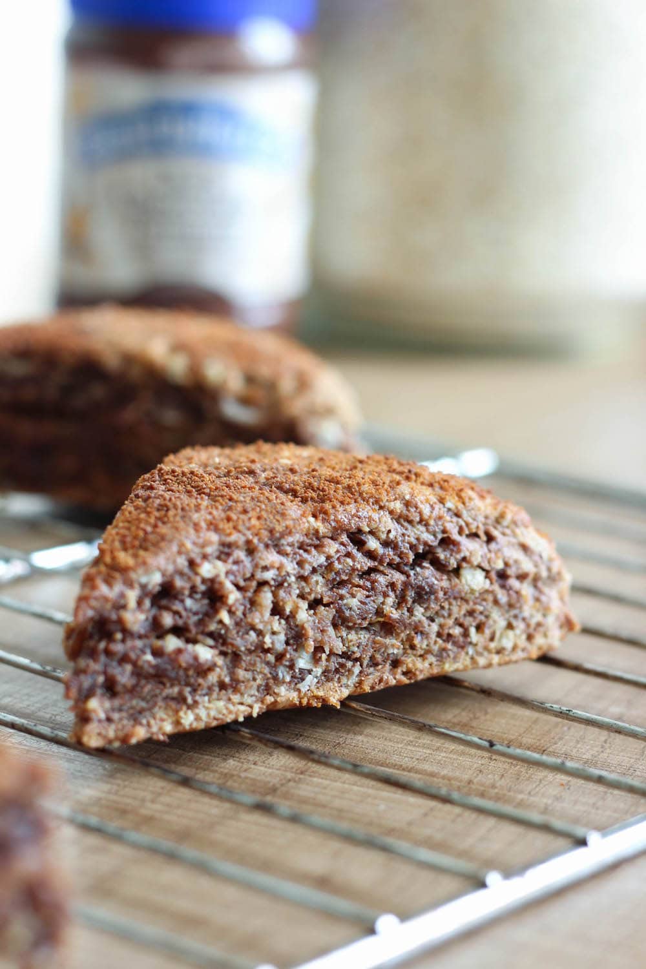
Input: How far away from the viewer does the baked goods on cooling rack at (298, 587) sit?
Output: It's 0.402m away.
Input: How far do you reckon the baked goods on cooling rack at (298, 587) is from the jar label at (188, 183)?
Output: 0.249m or so.
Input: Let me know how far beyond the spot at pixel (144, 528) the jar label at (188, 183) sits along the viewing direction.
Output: By about 0.228m.
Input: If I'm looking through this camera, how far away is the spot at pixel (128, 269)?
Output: Looks like 0.632m.
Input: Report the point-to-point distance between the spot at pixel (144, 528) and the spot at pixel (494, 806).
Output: About 0.083m apart.
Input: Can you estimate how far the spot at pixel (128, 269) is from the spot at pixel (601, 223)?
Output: Roughly 0.155m in a straight line.
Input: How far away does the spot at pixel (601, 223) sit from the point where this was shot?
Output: 0.678m from the camera.
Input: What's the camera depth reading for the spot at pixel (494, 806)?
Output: Roughly 0.376m.
